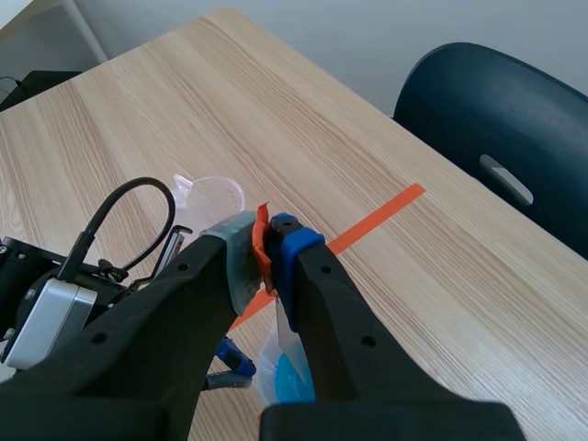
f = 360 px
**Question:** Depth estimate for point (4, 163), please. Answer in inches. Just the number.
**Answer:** 25.2

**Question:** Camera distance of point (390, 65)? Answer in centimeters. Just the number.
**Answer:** 107.2

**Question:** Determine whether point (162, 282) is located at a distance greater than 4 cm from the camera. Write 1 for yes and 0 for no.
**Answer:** 1

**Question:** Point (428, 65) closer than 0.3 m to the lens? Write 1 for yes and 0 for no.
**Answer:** 0

